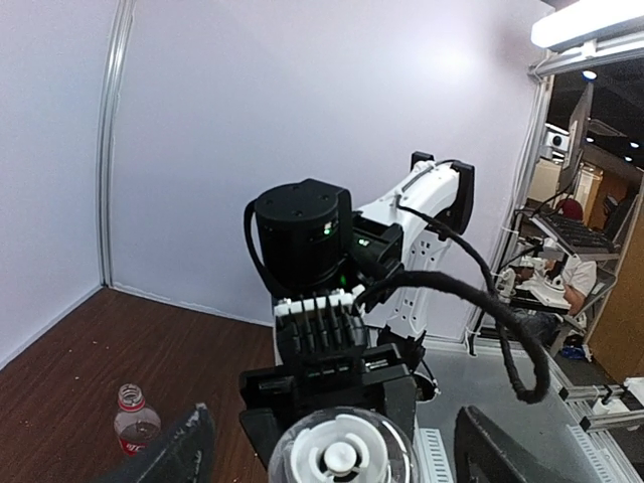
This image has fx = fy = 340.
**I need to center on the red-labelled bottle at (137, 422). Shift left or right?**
Left, I think.

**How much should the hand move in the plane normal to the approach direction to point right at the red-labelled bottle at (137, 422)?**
It's 9.0 in left and 8.9 in down in the gripper's frame.

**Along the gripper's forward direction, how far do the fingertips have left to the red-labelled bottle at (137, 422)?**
5.6 in or so.

